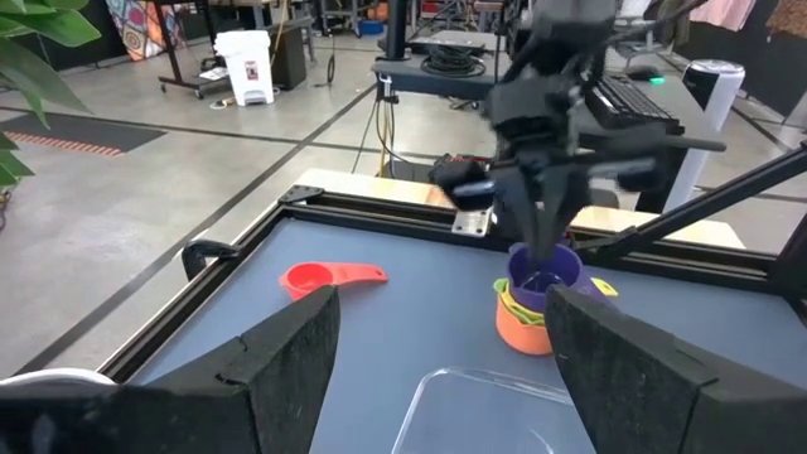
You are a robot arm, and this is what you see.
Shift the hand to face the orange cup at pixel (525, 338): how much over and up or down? Right 4.4 inches, down 7.7 inches.
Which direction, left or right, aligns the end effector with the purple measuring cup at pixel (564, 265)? Right.
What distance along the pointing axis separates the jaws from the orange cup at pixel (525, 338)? About 10.6 inches.
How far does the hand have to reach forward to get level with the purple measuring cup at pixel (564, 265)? About 11.5 inches.
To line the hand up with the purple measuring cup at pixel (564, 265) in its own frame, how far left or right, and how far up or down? Right 6.0 inches, down 4.9 inches.
